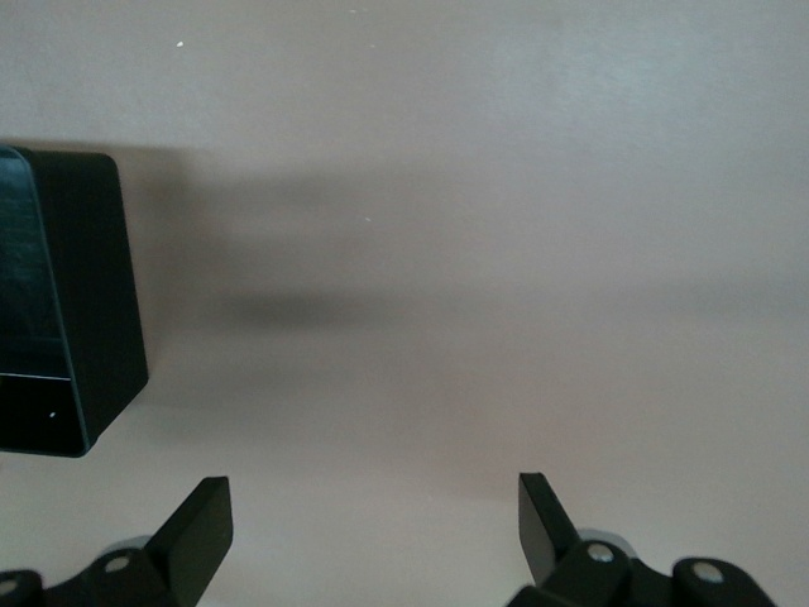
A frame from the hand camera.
lateral correction for the black box near (71, 340):
Left.
the black box near (71, 340) approach depth from the jaw tips:
0.189 metres.
